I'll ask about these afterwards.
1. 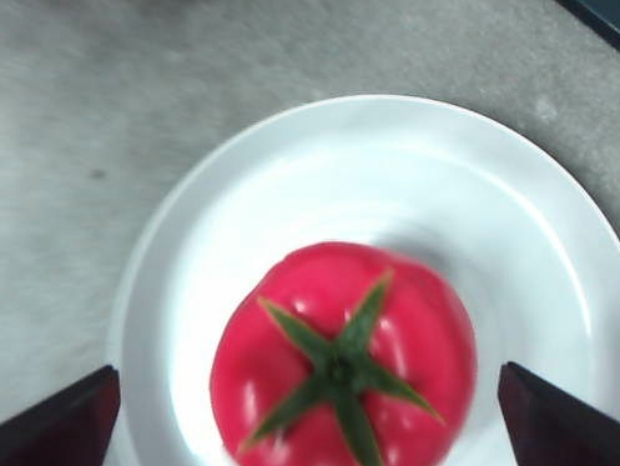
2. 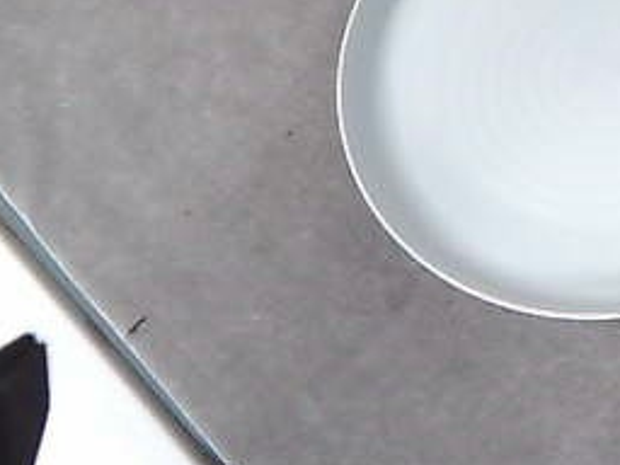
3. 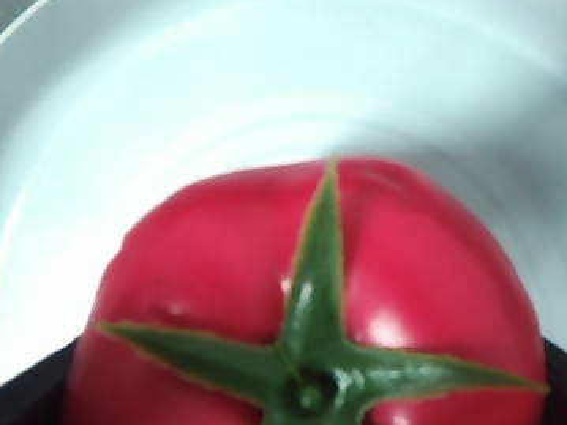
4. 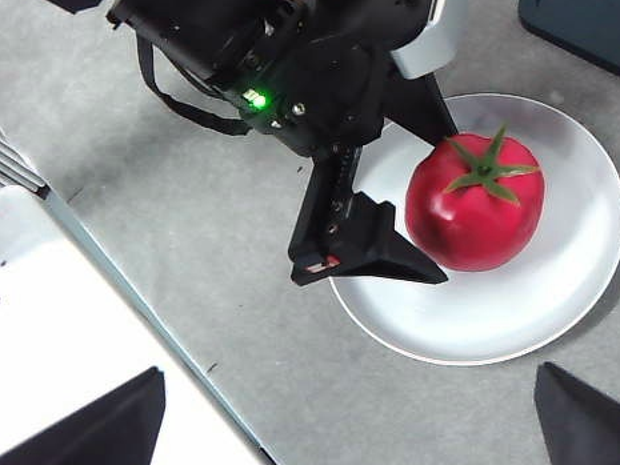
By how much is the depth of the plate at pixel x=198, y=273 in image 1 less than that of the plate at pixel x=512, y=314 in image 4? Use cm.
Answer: 11.9 centimeters
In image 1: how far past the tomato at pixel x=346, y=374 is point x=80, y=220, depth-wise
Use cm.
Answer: approximately 10.5 centimeters
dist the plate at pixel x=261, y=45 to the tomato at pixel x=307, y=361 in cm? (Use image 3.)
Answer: approximately 9.3 centimeters
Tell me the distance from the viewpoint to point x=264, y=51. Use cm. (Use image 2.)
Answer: approximately 43.9 centimeters
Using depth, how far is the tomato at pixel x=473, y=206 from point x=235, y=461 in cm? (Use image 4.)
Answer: approximately 21.8 centimeters
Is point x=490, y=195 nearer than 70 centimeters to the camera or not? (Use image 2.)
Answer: yes
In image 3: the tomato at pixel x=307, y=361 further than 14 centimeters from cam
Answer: no
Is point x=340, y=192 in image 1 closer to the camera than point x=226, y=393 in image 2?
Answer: yes
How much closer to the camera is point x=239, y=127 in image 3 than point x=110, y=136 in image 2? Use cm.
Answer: 29.7 centimeters
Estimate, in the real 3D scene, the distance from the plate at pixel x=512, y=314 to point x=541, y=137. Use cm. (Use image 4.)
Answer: approximately 12.0 centimeters
